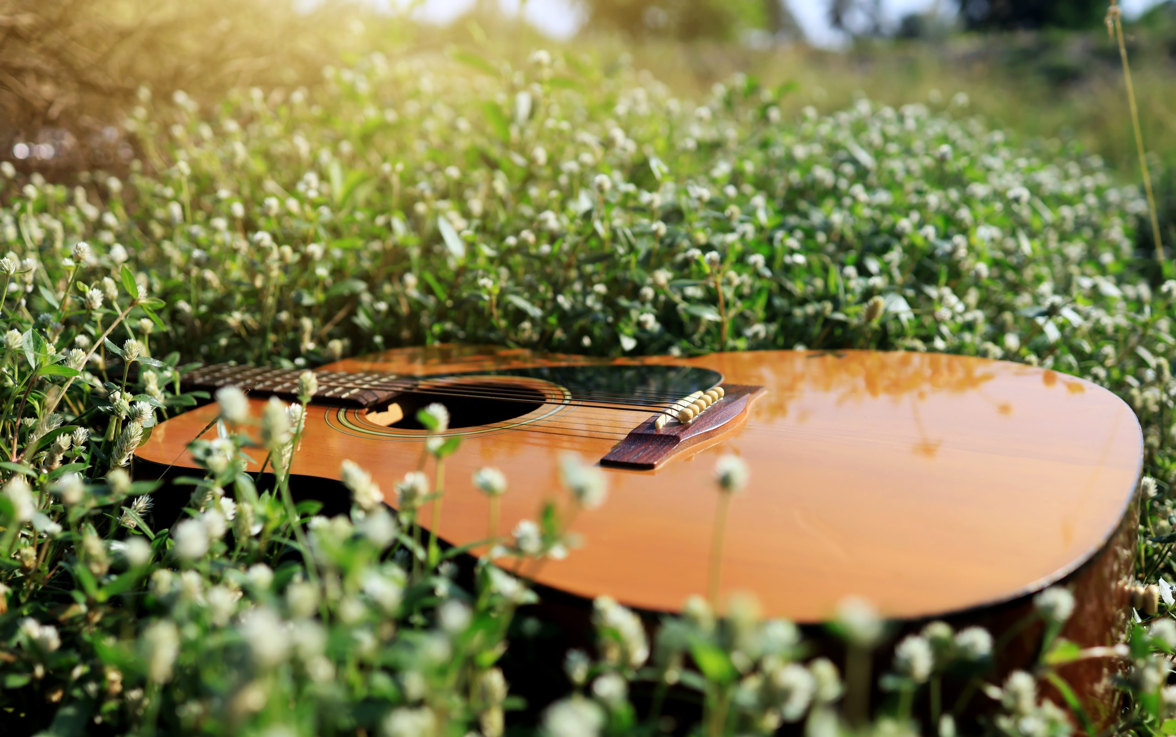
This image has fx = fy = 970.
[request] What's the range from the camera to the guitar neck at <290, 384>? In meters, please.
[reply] about 0.555 m
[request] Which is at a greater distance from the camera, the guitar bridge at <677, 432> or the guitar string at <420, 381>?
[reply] the guitar string
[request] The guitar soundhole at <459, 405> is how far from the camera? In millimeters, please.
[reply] about 580 mm
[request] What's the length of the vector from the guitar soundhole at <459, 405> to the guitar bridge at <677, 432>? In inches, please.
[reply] about 6.5 in
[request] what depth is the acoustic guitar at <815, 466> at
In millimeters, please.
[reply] about 429 mm
